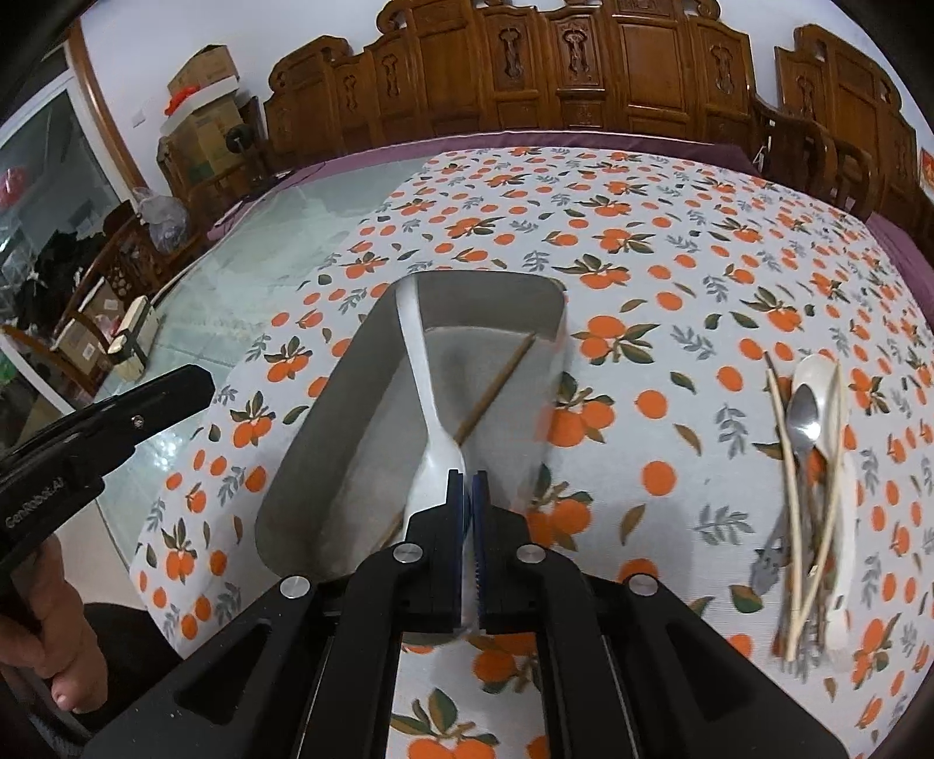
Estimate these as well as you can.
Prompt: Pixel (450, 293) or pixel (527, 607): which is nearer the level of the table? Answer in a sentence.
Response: It's pixel (450, 293).

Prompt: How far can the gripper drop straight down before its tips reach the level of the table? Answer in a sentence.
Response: The drop is 6.6 centimeters.

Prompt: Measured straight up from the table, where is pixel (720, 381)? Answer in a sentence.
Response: It's 0.0 centimeters up.

